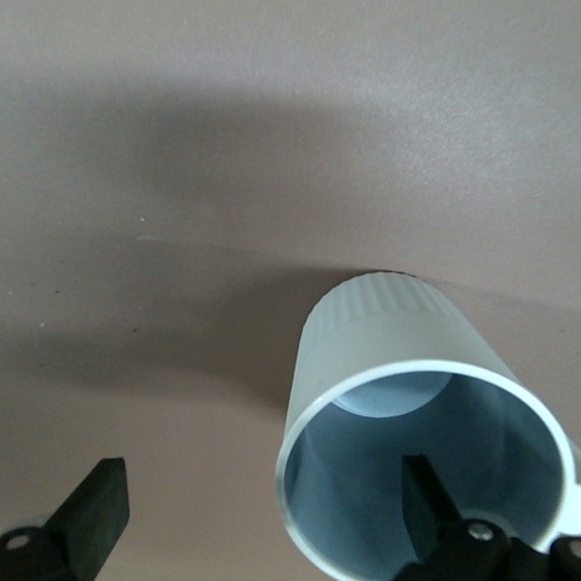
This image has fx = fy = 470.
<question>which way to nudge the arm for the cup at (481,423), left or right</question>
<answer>In the photo, the cup at (481,423) is found to the right of the gripper.</answer>
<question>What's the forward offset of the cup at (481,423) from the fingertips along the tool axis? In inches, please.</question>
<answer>Along the tool axis, the cup at (481,423) sits beyond the tool tip by 0.8 in.</answer>
